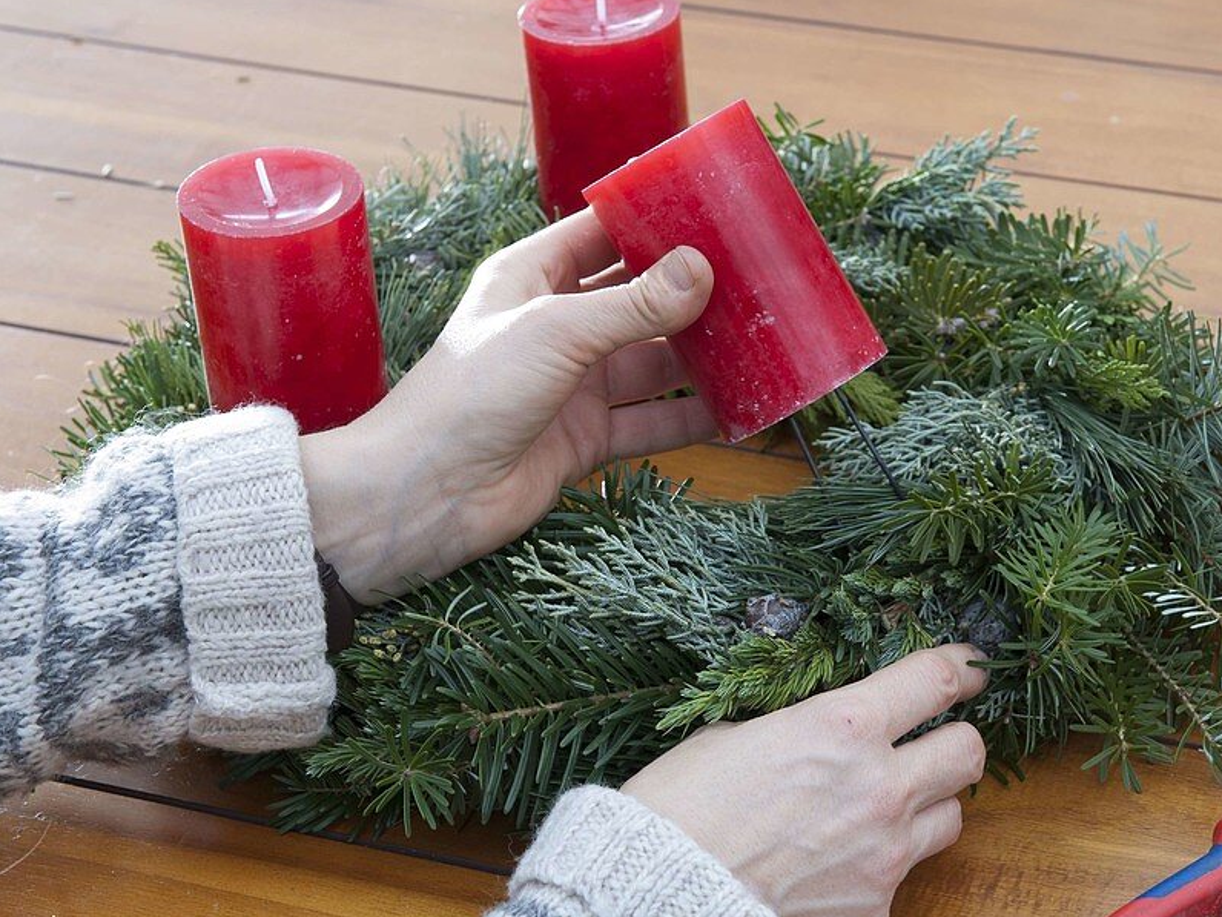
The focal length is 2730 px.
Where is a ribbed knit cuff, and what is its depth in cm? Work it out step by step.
Position in the image: (251, 584)
Endpoints: (231, 415), (267, 750)
Size in pixels = √((267 - 231)² + (750 - 415)²) = 337 px
True size ≈ 8.8 cm
Distance from the camera = focal length × true size / size in pixels = 2730 × 8.8 / 337 = 71.3 cm
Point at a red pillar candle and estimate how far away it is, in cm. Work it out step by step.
Position in the image: (753, 266)
Endpoints: (671, 140), (812, 401)
Size in pixels = √((812 - 671)² + (401 - 140)²) = 297 px
True size ≈ 7.9 cm
Distance from the camera = focal length × true size / size in pixels = 2730 × 7.9 / 297 = 72.6 cm
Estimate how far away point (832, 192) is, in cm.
87.1
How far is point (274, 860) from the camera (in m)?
0.714
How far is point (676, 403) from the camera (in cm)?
82.8
